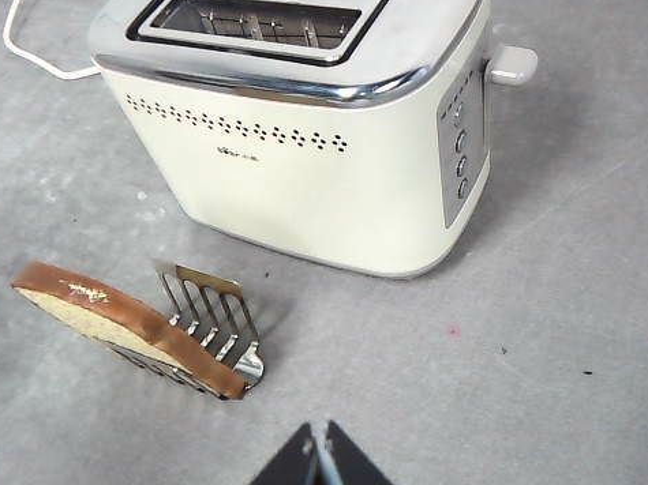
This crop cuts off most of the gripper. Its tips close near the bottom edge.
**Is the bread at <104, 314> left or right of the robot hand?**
Left

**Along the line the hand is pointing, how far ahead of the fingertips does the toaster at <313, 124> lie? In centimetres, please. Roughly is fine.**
About 26cm

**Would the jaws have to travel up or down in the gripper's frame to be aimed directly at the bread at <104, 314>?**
Down

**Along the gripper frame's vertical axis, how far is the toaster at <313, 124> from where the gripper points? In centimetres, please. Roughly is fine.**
5cm up

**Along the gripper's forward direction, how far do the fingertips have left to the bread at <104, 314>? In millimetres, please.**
About 206mm

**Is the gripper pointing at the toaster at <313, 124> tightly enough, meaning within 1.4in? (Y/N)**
N

